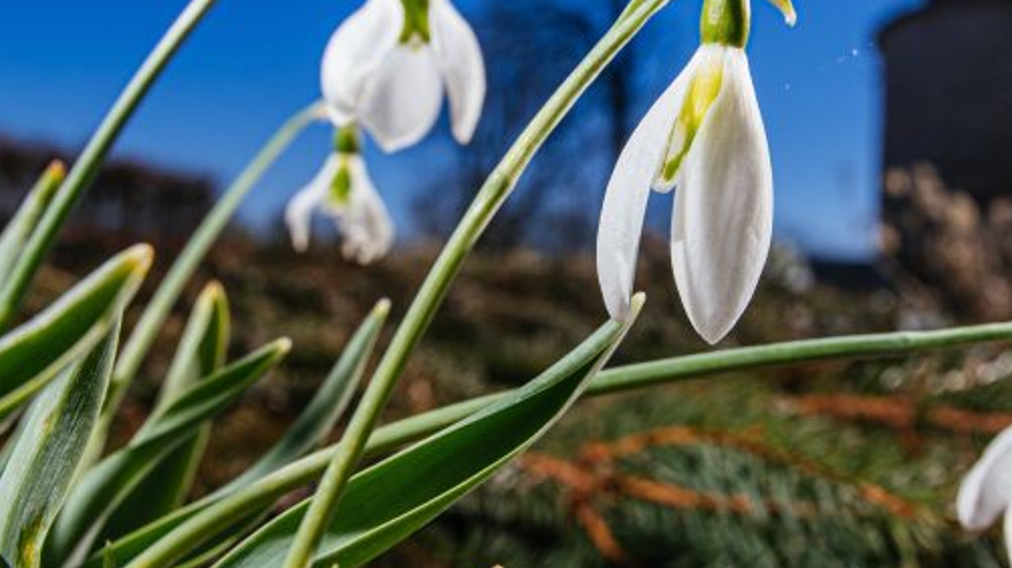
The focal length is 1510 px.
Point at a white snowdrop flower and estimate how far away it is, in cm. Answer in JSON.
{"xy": [696, 180], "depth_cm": 13.0}
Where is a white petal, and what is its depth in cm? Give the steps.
Location: (724, 206)
Opposite edges: (708, 341), (738, 51)
Size in the image = √((738 − 708)² + (341 − 51)²) = 292 px
Real size ≈ 2.5 cm
Depth = focal length × real size / size in the image = 1510 × 2.5 / 292 = 12.9 cm
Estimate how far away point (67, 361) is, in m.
0.152
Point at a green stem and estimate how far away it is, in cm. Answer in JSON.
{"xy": [617, 381], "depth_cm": 15.5}
